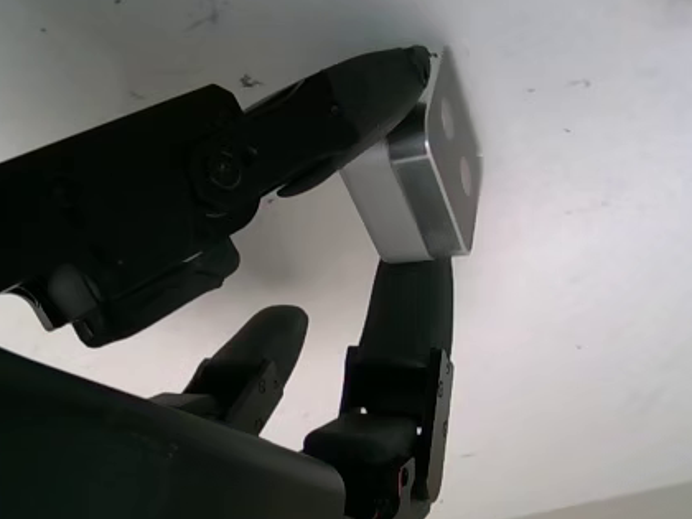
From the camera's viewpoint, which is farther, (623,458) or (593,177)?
(623,458)

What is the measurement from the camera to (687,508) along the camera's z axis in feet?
2.06

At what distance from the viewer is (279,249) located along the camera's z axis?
226 millimetres

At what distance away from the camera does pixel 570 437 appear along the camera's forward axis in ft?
1.45

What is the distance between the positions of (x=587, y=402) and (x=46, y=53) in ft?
1.16

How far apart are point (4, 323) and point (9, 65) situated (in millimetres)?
111

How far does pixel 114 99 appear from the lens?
16.8cm

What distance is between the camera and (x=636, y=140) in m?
0.22

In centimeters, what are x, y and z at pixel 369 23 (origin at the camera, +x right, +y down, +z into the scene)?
(0.6, -5.8, 16.6)

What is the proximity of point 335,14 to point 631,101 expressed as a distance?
99mm

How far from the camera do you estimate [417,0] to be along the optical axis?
16.4cm

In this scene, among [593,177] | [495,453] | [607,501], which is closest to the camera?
[593,177]

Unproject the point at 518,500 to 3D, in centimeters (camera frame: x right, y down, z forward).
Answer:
(14.6, 20.4, 54.8)

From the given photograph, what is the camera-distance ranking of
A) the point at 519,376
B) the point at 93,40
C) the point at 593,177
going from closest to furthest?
the point at 93,40 → the point at 593,177 → the point at 519,376

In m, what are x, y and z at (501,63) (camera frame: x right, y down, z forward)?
(0.042, -0.053, 0.184)

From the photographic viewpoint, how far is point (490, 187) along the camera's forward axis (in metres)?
0.22

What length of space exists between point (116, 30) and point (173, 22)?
0.01 metres

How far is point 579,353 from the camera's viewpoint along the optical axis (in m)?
0.34

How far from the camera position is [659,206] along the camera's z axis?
25.0cm

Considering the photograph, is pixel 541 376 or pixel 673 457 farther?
pixel 673 457

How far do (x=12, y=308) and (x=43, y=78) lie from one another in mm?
100

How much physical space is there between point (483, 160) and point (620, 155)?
4.9 cm

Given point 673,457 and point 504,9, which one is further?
point 673,457
